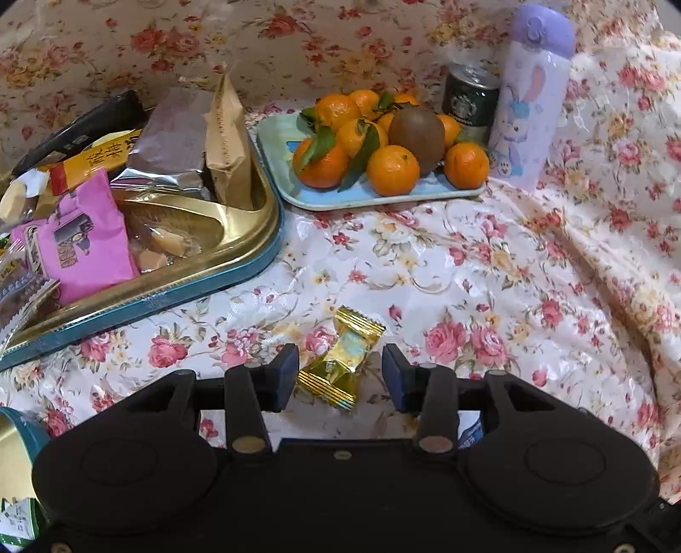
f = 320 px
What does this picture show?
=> A black gripper is positioned around a gold-wrapped candy on a floral cloth, with a tray of snacks, a tray of fruit, a dark can and a purple bottle behind it.
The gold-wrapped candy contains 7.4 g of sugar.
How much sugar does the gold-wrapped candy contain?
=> The gold-wrapped candy contains 7.4 g of sugar.
30 cm — is the floral cloth @ column 489, row 264 closer than that to the camera?
=> Yes
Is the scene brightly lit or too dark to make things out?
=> Brightly lit
